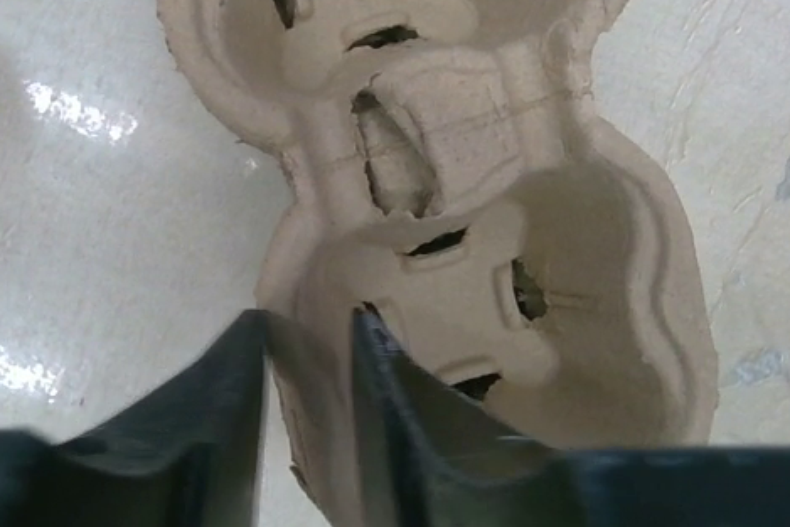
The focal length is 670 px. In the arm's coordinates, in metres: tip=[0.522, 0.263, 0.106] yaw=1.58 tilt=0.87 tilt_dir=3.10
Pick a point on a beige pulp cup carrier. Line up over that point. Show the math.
Beige pulp cup carrier: at (388, 2)
Where the gripper would land: (307, 323)
Error right in the image ≈ 0.024 m
Error up in the image ≈ 0.083 m
Image right, in the arm's axes = (cos(yaw), sin(yaw)) = (cos(1.58), sin(1.58)) = (-0.009, 1.000)
Image up, in the arm's axes = (-sin(yaw), cos(yaw)) = (-1.000, -0.009)
Move = error right × image right + error up × image up = 0.024 × (-0.009, 1.000) + 0.083 × (-1.000, -0.009) = (-0.083, 0.023) m
New position = tip + move = (0.522, 0.263) + (-0.083, 0.023) = (0.439, 0.286) m
Length of the move = √((-0.083)² + 0.023²) = 0.086 m
Lined up before moving (within 0.02 m)? 0.086 ≥ 0.02, so no
